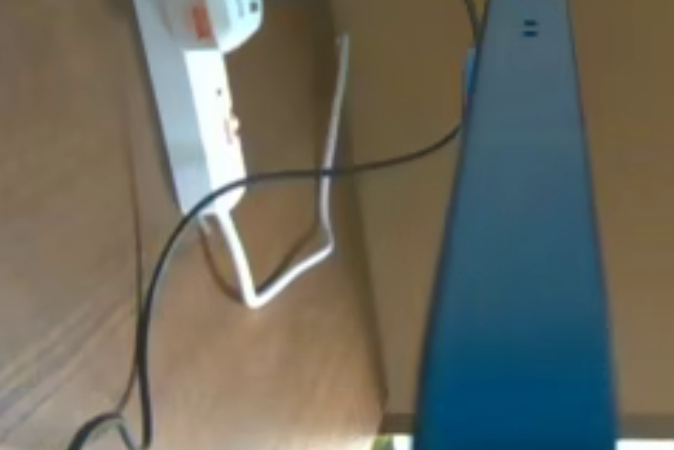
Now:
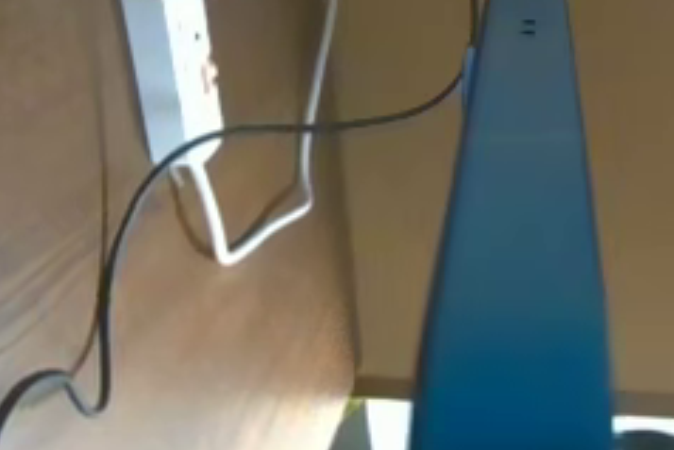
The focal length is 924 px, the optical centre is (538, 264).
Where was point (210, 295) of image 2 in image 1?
[241, 337]
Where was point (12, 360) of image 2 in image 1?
[59, 404]
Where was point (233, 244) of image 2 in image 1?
[260, 287]
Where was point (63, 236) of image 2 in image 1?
[102, 285]
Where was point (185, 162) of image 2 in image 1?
[212, 211]
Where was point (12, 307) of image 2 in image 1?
[59, 353]
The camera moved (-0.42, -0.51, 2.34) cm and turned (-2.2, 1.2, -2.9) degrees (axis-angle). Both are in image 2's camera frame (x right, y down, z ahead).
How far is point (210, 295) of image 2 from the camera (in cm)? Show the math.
In image 1: (241, 337)
Lens distortion: small
With the camera's turn undone = (241, 337) rotated by (2.2, -1.2, 2.9) degrees = (218, 286)
Shift in y = 286 − 295 = -9 px, too small to triangulate
Depth ≈ 62.1 cm
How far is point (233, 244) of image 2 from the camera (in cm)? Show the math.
In image 1: (260, 287)
Lens distortion: small
With the camera's turn undone = (260, 287) rotated by (2.2, -1.2, 2.9) degrees = (239, 237)
Shift in y = 237 − 244 = -7 px, too small to triangulate
Depth ≈ 66.1 cm
